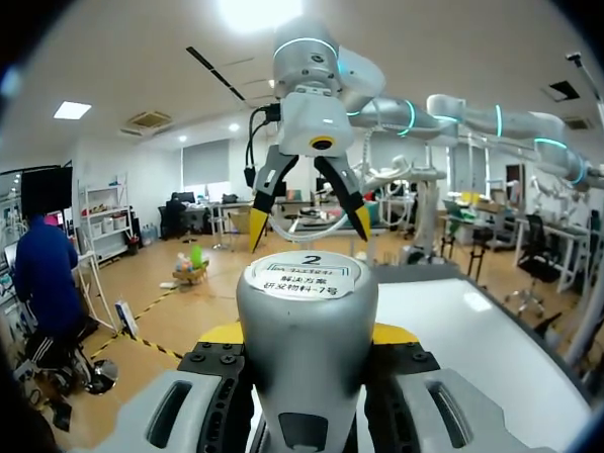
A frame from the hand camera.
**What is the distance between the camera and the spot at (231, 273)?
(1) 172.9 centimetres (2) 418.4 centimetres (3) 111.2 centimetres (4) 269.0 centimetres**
4

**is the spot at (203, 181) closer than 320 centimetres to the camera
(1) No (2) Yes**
1

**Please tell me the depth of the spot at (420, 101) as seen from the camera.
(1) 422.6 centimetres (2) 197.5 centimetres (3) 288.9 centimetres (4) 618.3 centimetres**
3

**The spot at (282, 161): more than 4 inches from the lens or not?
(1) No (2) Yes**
2

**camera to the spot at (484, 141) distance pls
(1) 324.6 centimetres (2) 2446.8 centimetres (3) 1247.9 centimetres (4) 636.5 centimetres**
1

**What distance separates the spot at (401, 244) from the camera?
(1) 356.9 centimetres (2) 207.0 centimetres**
1

